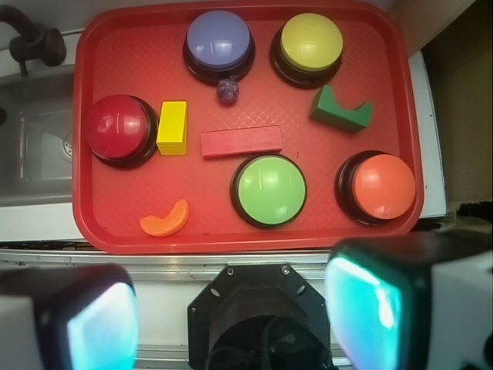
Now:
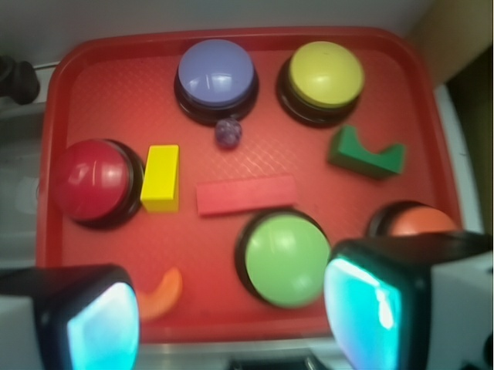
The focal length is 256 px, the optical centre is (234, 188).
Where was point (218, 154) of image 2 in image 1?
[219, 109]
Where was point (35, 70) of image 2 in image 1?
[63, 36]
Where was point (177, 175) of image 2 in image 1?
[185, 125]
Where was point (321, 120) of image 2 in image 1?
[305, 82]
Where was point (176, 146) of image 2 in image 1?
[184, 102]
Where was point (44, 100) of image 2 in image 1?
[71, 62]
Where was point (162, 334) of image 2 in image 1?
[173, 250]
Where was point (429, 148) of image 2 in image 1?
[399, 108]
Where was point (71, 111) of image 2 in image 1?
[96, 71]
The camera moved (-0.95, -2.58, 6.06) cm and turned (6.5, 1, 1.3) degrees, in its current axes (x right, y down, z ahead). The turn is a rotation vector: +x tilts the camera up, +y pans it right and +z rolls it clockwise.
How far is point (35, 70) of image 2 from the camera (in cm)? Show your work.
Same point in image 1: (63, 36)
Lens distortion: too large to triangulate
Estimated depth ≈ 28.1 cm
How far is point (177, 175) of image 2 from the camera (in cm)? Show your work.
Same point in image 1: (185, 125)
Lens distortion: small
With the camera's turn undone = (185, 125) rotated by (-6.5, -1, -1.3) degrees = (180, 156)
Shift in y = 156 - 175 = -19 px
Pixels from centre = 156 - 188 = -32 px
Depth = (focal length · move down - pixels from centre · move ahead) / shift = (256 · (-2.58) - (-32) · 6.06) / (-19) = (-660.48 - (-193.92)) / (-19) = -466.56 / (-19) = 24.6 cm
